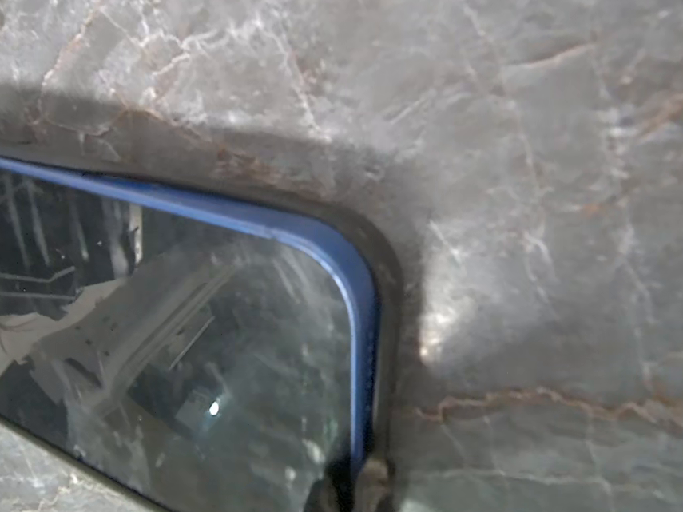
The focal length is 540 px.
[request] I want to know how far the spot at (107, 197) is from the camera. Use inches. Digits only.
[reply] 4.1
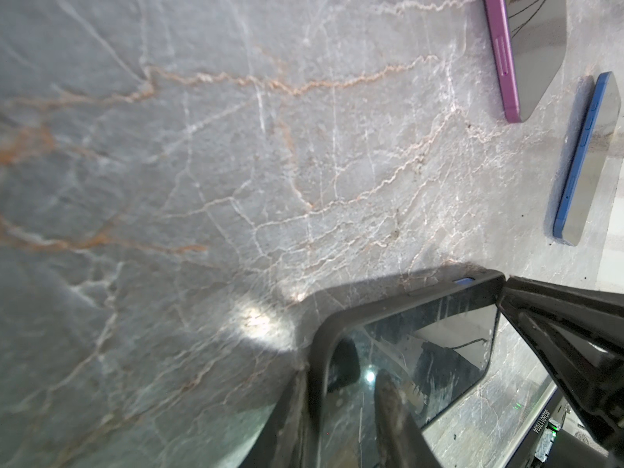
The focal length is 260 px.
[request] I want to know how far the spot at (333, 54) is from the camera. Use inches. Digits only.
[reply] 3.2
